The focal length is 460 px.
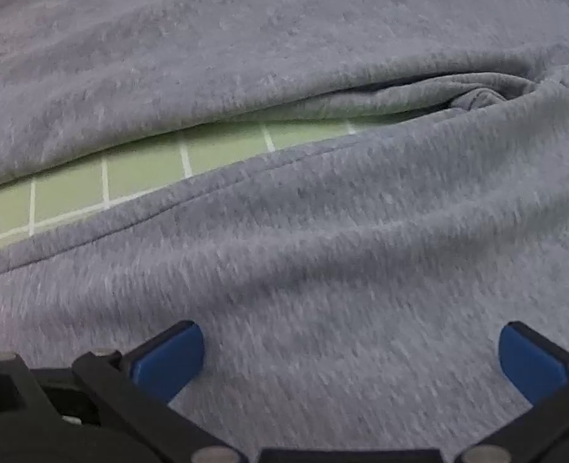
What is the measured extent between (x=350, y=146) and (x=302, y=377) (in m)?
0.093

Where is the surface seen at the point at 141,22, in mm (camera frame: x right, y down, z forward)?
(-86, -117, 237)

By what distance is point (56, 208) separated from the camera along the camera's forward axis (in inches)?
7.22

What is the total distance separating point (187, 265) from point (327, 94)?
101 mm

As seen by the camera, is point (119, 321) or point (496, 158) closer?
point (119, 321)

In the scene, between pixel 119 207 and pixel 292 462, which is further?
pixel 119 207

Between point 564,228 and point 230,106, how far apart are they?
155 mm

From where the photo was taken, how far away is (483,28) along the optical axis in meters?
0.233

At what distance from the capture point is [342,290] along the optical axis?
155 mm

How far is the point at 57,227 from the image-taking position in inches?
6.77

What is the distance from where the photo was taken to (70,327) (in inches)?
5.95

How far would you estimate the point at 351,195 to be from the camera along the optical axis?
17.4 centimetres

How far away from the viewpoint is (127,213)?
0.567 feet

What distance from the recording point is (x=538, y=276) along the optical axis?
0.157 meters

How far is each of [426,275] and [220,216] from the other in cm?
7.8

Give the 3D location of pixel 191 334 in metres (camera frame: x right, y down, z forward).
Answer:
(-0.027, 0.029, 0.128)

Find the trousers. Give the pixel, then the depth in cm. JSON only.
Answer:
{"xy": [346, 216], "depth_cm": 17.2}

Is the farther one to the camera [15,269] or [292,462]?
[15,269]
